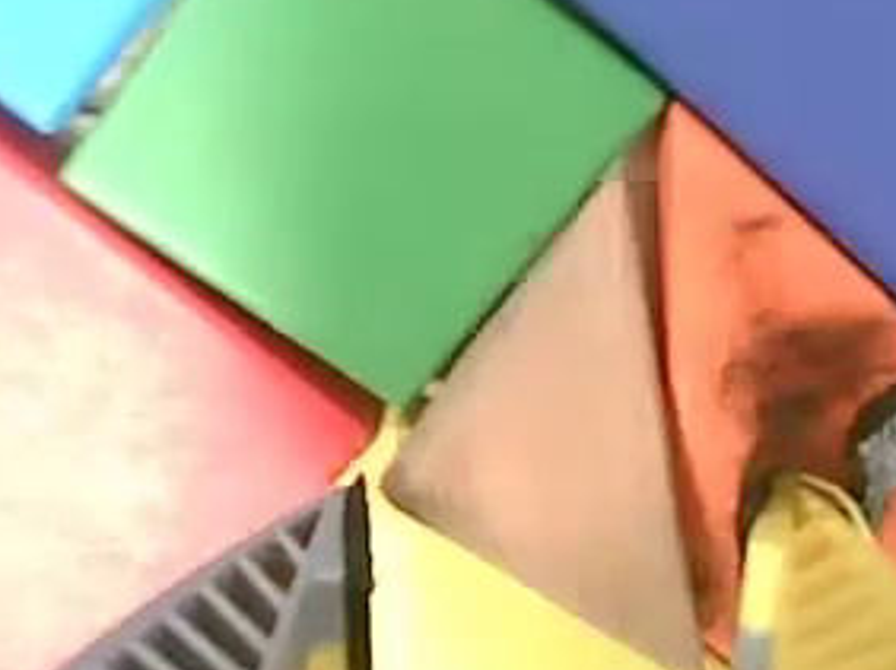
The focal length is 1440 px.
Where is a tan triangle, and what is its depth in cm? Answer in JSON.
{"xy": [554, 430], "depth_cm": 11.8}
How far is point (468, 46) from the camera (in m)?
0.12
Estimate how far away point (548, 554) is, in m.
0.12
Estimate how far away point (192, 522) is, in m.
0.13
